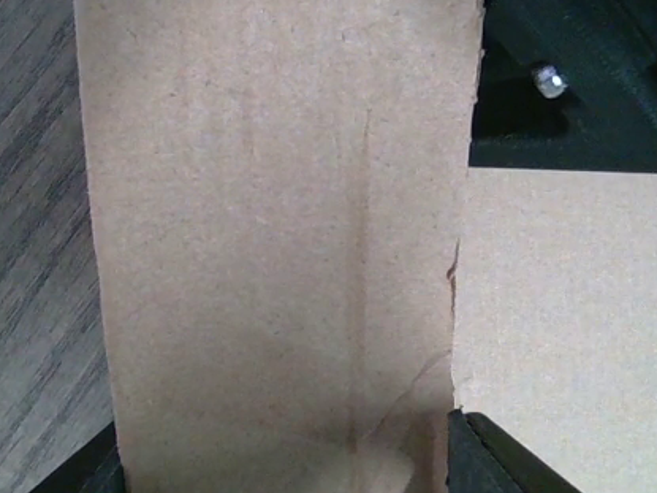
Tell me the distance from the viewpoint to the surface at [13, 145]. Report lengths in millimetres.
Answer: Looks like 151 mm.
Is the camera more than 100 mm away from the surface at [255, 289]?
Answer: no
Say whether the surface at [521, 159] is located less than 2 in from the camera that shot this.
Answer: no
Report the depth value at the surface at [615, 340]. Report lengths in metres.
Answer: Roughly 0.186 m from the viewpoint.
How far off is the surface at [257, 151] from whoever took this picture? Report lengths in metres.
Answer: About 0.073 m from the camera.
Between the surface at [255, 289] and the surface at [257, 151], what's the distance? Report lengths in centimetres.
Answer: Looks like 1.7 cm.
